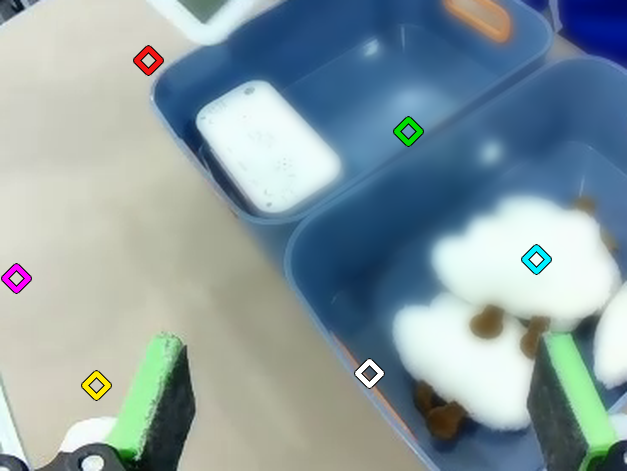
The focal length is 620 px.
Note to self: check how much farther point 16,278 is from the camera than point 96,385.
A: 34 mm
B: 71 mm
B
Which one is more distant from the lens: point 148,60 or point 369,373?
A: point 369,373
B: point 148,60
B
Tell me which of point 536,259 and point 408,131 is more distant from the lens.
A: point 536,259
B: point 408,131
B
